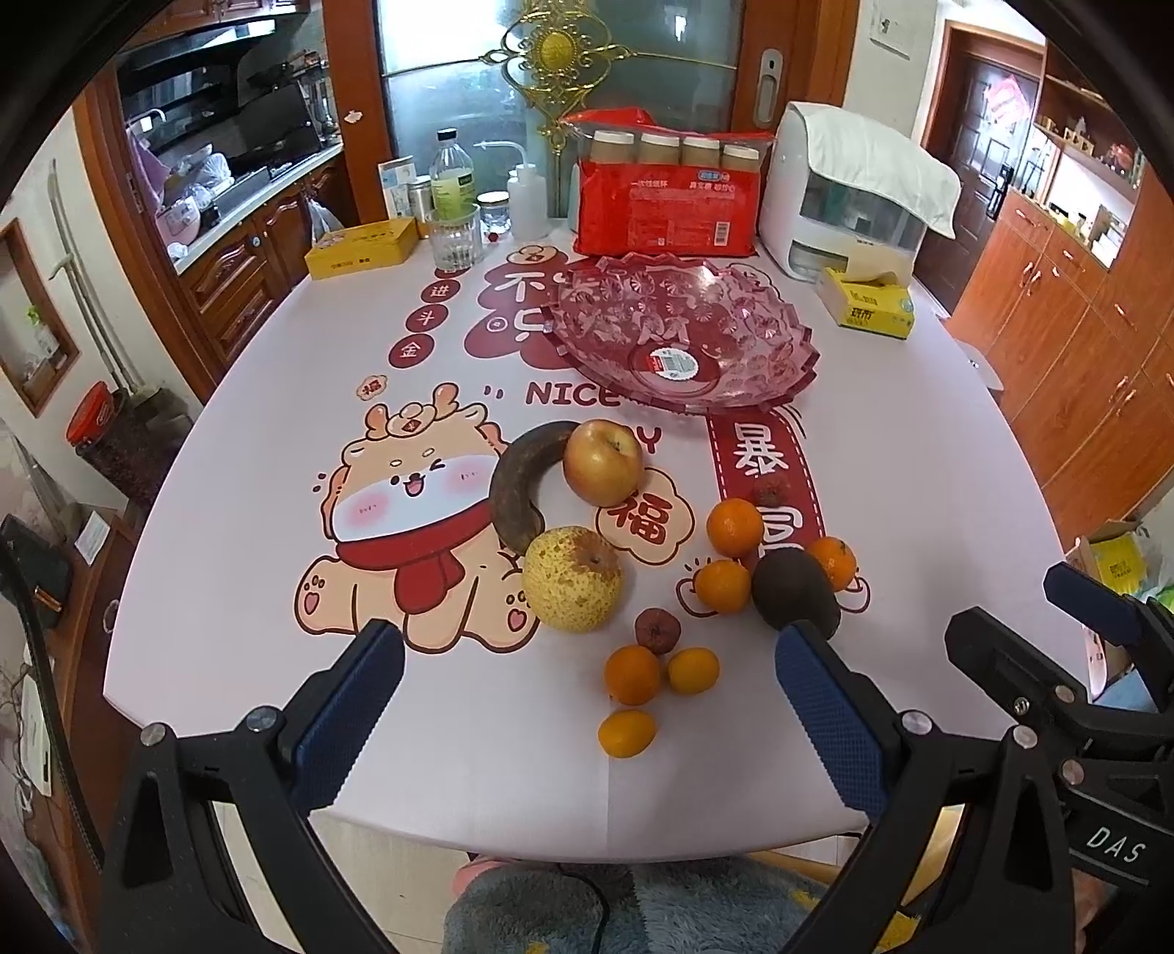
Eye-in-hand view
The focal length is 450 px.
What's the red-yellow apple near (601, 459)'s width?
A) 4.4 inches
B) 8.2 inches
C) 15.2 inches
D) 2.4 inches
D
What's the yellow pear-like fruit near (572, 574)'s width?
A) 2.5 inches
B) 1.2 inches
A
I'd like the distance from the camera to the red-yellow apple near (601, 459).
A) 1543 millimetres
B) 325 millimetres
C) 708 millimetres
B
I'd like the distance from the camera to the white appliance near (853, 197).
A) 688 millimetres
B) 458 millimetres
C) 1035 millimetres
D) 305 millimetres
B
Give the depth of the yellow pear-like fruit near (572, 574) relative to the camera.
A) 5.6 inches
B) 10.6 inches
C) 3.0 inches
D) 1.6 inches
B
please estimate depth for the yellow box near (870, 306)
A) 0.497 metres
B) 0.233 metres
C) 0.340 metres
A
